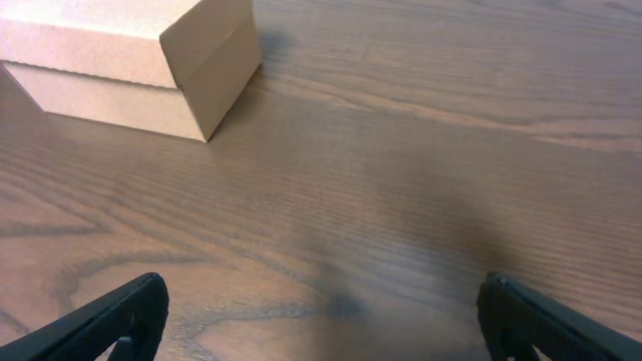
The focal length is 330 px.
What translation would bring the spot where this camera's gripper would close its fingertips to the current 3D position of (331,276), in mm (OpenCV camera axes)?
(9, 29, 120)

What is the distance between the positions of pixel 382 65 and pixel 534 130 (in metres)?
0.161

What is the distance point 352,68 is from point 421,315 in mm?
257

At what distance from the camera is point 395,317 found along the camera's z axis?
0.645ft

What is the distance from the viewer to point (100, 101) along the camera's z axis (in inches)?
11.36

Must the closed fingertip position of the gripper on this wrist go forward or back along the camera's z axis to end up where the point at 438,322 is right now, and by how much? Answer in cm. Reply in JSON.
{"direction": "forward", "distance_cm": 9.9}

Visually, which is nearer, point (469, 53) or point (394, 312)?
point (394, 312)

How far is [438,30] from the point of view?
39.4 cm

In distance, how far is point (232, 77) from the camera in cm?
31.3

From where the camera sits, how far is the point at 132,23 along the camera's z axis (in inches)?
8.70

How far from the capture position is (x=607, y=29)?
1.241ft

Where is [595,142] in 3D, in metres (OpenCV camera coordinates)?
(0.235, -0.031, 0.273)

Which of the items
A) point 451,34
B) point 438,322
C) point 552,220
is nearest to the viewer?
point 438,322

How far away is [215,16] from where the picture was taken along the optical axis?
26.5 centimetres

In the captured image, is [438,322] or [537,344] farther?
[438,322]

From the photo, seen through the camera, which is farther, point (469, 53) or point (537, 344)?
point (469, 53)

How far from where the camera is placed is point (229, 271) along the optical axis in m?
0.220

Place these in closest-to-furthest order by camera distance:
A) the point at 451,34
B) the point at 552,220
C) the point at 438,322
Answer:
1. the point at 438,322
2. the point at 552,220
3. the point at 451,34

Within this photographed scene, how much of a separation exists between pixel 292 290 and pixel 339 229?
54 millimetres

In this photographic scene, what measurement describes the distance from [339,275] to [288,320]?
0.043 m

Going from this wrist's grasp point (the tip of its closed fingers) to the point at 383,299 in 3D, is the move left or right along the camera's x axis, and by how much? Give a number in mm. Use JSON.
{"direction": "right", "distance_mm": 41}

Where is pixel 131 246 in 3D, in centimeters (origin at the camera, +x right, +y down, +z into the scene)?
(-13.5, 4.9, 23.4)

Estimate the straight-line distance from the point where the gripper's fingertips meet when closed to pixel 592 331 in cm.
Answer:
6.3

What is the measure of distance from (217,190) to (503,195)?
22.3cm

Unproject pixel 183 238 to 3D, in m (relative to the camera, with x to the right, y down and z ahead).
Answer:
(-0.098, 0.043, 0.236)

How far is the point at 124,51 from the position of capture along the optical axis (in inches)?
8.91

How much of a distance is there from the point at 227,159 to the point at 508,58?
0.317 meters
